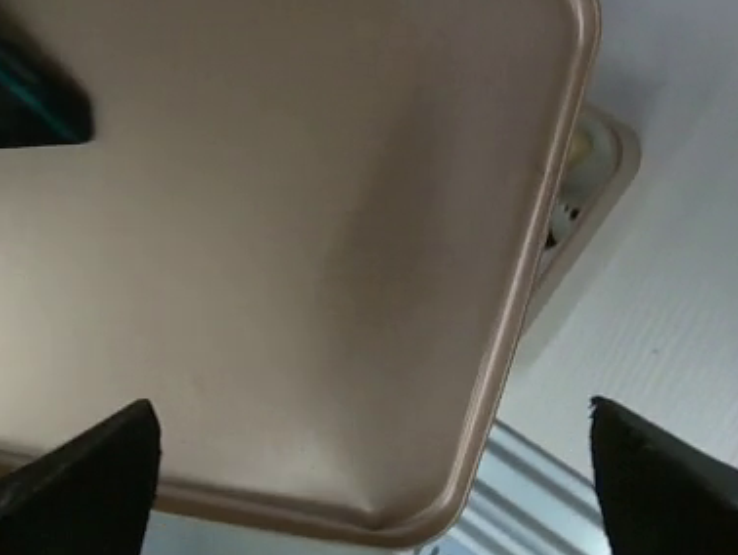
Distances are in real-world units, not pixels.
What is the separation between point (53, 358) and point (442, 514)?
0.128 m

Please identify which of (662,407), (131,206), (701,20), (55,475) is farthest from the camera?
(662,407)

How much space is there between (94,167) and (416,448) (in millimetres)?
128

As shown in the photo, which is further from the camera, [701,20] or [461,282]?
[701,20]

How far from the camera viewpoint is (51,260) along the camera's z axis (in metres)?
0.219

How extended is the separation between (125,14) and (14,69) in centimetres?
3.3

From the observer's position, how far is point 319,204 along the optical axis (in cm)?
22.9

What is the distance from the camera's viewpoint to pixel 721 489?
95 mm

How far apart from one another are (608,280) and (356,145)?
267 mm

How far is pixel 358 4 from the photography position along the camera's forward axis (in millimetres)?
221

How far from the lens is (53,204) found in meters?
0.218

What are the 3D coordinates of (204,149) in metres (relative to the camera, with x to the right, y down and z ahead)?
(-0.048, -0.037, 0.223)

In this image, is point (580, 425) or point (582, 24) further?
point (580, 425)

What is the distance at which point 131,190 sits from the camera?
0.221 meters

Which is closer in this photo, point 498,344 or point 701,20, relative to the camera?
point 498,344

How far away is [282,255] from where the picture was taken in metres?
0.230

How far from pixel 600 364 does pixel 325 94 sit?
29.6 cm

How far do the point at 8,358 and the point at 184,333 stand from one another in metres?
0.050

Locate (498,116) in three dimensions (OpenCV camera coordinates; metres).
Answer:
(0.039, -0.048, 0.230)

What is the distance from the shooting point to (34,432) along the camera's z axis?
0.222 meters

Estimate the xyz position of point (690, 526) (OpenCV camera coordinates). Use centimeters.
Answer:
(4.2, 3.2, 9.7)

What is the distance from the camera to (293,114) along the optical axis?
0.225 m

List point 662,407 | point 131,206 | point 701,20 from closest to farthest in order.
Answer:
point 131,206 < point 701,20 < point 662,407
